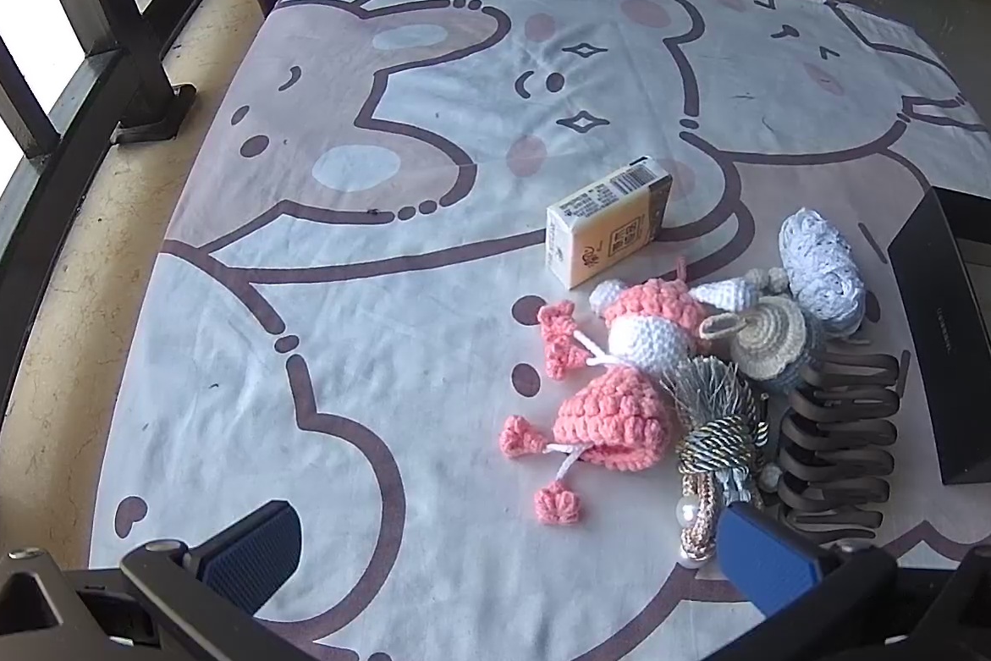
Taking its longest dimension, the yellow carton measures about 8 cm.
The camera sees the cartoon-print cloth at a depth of 35 cm.
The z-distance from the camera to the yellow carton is 33 cm.
